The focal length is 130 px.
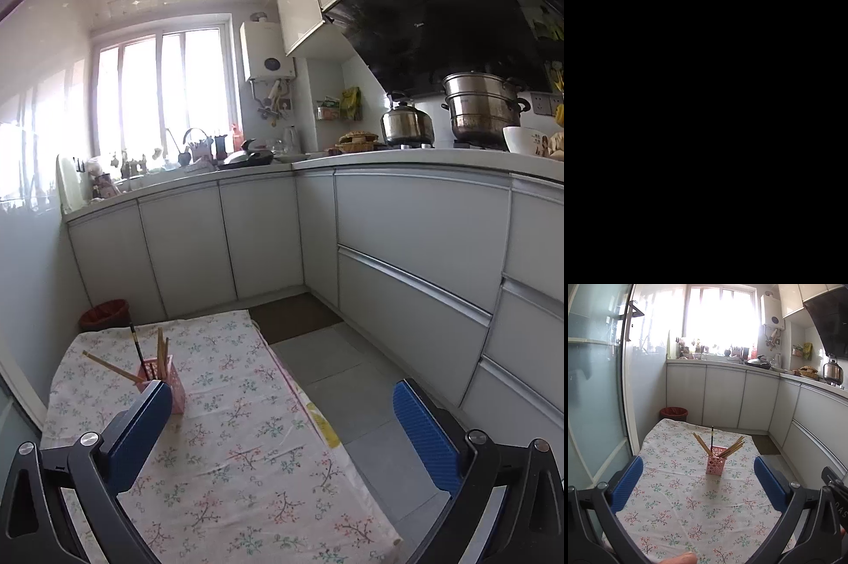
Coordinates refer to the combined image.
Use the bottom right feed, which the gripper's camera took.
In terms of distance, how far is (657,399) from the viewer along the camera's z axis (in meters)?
1.07

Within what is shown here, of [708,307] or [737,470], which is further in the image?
[708,307]

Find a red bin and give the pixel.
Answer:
[673,413]

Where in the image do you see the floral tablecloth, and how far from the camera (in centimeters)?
(682, 499), 39.8 centimeters

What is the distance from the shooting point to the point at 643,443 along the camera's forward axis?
611mm

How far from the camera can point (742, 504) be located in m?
0.40

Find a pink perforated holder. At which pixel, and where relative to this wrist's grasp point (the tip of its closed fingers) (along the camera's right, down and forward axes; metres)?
[715, 463], offset (0.040, 0.123, 0.375)

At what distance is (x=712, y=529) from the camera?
30.2cm

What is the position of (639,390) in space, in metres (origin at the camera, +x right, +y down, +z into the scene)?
(-0.424, -0.204, 0.723)

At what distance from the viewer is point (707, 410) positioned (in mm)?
1386

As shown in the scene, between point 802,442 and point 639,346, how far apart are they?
1330 millimetres

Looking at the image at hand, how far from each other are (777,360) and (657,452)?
72.13 inches

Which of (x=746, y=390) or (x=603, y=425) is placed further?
(x=746, y=390)

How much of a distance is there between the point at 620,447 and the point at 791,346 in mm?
2006

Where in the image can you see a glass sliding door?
(574, 413)

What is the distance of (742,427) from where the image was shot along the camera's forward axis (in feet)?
4.87

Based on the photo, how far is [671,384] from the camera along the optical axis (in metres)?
1.27

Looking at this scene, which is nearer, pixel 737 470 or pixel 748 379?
pixel 737 470

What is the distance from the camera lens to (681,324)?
1470 mm

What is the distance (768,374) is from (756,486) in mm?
1157

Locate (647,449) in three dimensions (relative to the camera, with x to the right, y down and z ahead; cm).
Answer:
(-29.5, 12.7, 59.2)
